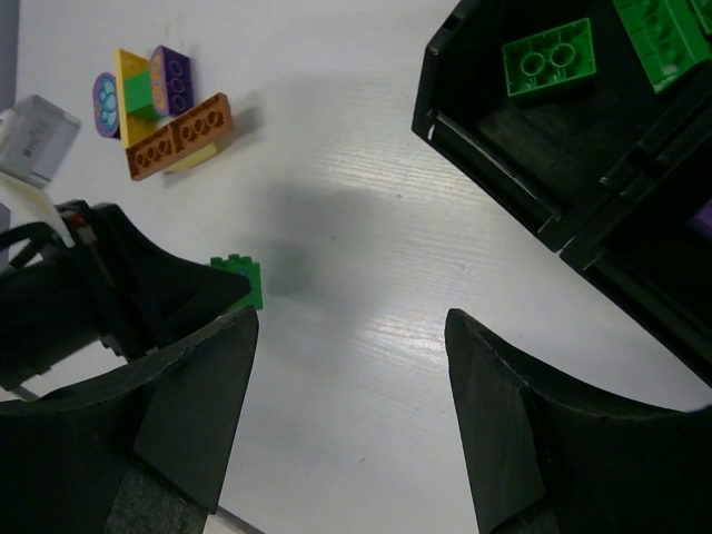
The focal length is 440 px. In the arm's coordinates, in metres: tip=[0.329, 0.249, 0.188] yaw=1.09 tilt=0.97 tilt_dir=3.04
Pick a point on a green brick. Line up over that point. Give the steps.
Green brick: at (137, 88)
Where the gripper would land: (476, 290)
Offset right in the picture ≈ -0.297 m
Offset up in the picture ≈ 0.179 m
Picture right, in the arm's axes = (cos(yaw), sin(yaw)) = (cos(1.09), sin(1.09)) = (0.462, 0.887)
Picture up, in the arm's axes = (-sin(yaw), cos(yaw)) = (-0.887, 0.462)
Move = offset right * picture right + offset up * picture up = -0.297 * (0.462, 0.887) + 0.179 * (-0.887, 0.462) = (-0.296, -0.181) m
Target = tip + move = (0.329, 0.249) + (-0.296, -0.181) = (0.033, 0.068) m
Distance to move = sqrt((-0.296)^2 + (-0.181)^2) = 0.347 m
Lined up already (within 0.02 m)? 0.347 >= 0.02, so no
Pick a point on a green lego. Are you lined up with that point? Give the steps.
Green lego: at (550, 61)
Where the gripper would land: (476, 290)
Offset right in the picture ≈ 0.049 m
Offset up in the picture ≈ 0.136 m
Picture right, in the arm's axes = (cos(yaw), sin(yaw)) = (cos(1.09), sin(1.09)) = (0.462, 0.887)
Picture up, in the arm's axes = (-sin(yaw), cos(yaw)) = (-0.887, 0.462)
Move = offset right * picture right + offset up * picture up = 0.049 * (0.462, 0.887) + 0.136 * (-0.887, 0.462) = (-0.098, 0.106) m
Target = tip + move = (0.329, 0.249) + (-0.098, 0.106) = (0.231, 0.355) m
Distance to move = sqrt((-0.098)^2 + 0.106^2) = 0.144 m
Lined up (within 0.02 m)? 0.144 >= 0.02, so no
